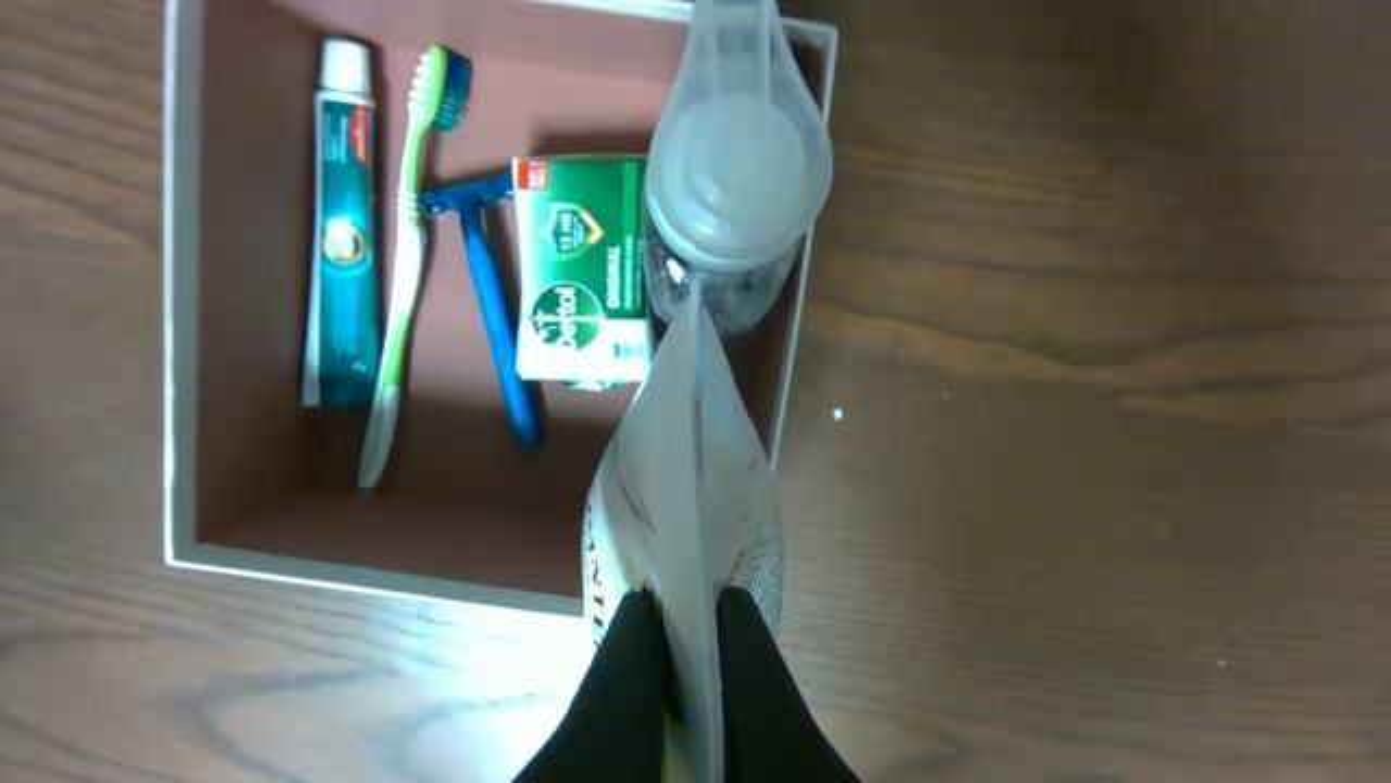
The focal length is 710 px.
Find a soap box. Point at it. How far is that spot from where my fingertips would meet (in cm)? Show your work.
Where the fingertips would meet: at (687, 647), depth: about 9.5 cm
Soap box: at (581, 325), depth: about 27.8 cm
Forward = object depth - fingertip depth = 27.8 - 9.5 = 18.3 cm
Right of the fingertips: about -4.2 cm
Down from the fingertips: about -5.9 cm
Distance = sqrt(forward^2 + right^2 + down^2) = sqrt(18.3^2 + (-4.2)^2 + (-5.9)^2) = 19.7 cm
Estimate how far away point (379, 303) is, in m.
0.30
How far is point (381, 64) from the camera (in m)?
0.28
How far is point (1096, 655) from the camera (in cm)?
32.9
